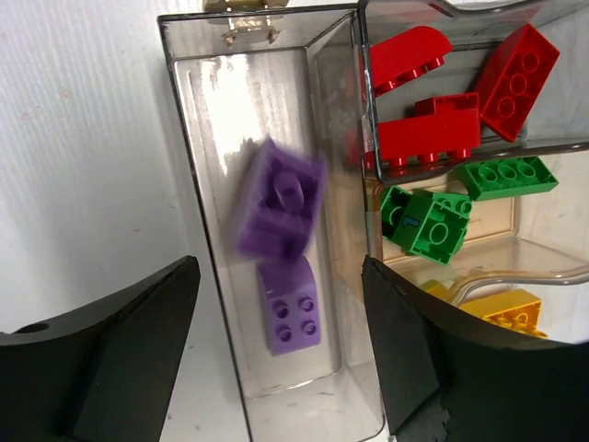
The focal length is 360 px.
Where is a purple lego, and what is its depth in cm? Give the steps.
Location: (289, 289)
Opposite edges: (264, 309), (317, 301)
Span in pixels = √((317 − 264)² + (309 − 301)²) = 54 px
Actual span ≈ 3.2 cm
Distance = focal length × actual span ÷ span in pixels = 360 × 3.2 ÷ 54 = 21.3 cm
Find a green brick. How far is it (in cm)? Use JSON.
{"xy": [396, 200], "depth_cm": 22.0}
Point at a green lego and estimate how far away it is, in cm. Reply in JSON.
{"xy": [512, 177], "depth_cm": 24.1}
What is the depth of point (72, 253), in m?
0.197
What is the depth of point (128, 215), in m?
0.201
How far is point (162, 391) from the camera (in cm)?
11.0
